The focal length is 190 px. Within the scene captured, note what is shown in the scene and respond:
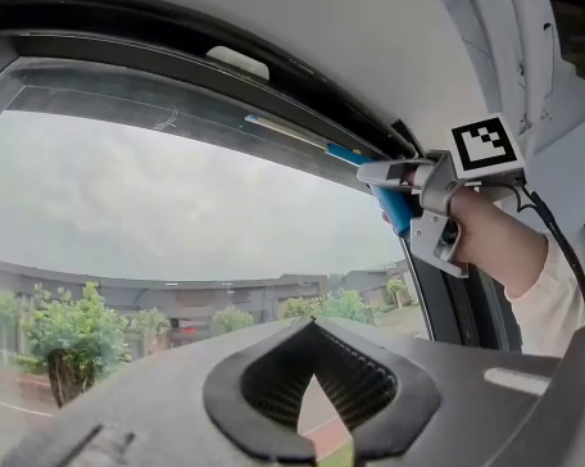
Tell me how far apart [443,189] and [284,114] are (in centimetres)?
28.2

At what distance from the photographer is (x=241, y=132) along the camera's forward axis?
26.6 cm

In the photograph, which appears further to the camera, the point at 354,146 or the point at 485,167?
the point at 354,146

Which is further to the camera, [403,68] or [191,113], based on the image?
[403,68]

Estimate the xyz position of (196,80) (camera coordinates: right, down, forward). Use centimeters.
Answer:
(-14.9, -22.6, 22.9)

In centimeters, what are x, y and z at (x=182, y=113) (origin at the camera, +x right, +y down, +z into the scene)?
(-15.4, -16.2, 22.3)

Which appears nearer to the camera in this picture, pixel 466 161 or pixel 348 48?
pixel 466 161

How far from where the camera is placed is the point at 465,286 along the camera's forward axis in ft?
0.928

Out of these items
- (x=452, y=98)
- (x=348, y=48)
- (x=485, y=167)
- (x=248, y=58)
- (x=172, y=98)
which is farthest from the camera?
(x=452, y=98)

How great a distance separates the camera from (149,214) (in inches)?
6.81

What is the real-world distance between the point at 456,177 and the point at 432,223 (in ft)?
0.169

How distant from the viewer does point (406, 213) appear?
0.215 m

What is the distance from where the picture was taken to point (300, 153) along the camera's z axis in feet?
1.051

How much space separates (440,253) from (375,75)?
0.405 metres

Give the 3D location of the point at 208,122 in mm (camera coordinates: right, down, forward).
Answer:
(-121, -155, 241)

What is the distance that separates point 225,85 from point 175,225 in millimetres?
226

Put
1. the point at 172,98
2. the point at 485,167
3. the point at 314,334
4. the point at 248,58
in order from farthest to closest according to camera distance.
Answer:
the point at 172,98
the point at 248,58
the point at 485,167
the point at 314,334

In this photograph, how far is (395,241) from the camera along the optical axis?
0.390 m

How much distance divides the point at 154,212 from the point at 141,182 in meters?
0.037

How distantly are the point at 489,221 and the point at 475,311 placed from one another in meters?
0.268

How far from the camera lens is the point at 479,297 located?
10.72 inches

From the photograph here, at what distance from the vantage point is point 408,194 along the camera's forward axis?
217 mm

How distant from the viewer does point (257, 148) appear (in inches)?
10.78
